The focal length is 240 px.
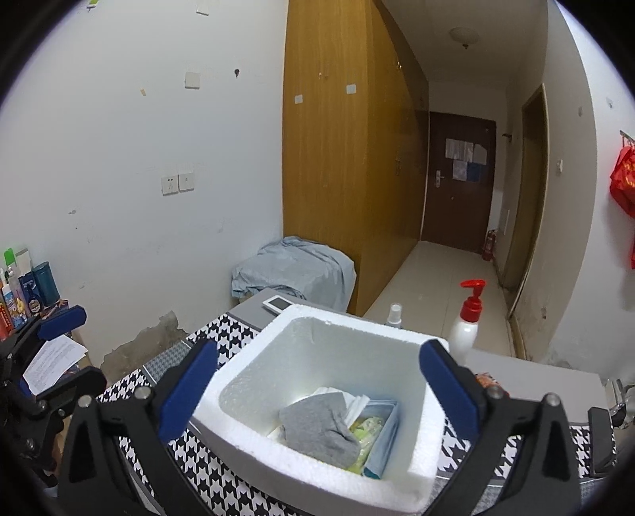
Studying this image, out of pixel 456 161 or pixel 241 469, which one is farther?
pixel 456 161

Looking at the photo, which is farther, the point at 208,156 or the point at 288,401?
the point at 208,156

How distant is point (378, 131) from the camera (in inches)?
49.31

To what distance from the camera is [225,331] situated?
45.9 centimetres

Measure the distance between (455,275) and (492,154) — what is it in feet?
6.228

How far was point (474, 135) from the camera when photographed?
2497mm

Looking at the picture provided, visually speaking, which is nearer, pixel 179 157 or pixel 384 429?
pixel 384 429

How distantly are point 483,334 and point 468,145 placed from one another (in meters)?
2.663

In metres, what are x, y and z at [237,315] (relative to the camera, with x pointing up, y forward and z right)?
(-0.100, 0.513, -0.179)

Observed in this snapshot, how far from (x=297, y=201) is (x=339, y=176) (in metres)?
0.340

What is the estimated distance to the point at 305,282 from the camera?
1.158 metres

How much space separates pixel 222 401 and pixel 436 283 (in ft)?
7.979

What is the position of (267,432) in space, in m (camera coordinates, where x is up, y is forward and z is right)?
(-0.179, 0.221, -0.056)

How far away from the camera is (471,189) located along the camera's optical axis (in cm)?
282.7

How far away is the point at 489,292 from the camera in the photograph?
6.691 feet

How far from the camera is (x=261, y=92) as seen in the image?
111.4 cm

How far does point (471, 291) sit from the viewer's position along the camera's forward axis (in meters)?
2.088

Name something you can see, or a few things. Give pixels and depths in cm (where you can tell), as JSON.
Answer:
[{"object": "white foam box", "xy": [238, 401], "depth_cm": 17.4}, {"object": "light blue pouch", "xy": [383, 445], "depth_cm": 19.4}, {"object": "grey sock", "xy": [314, 433], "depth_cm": 20.5}, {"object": "yellow-green packet", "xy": [367, 431], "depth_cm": 21.4}, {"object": "small clear spray bottle", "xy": [394, 316]}]
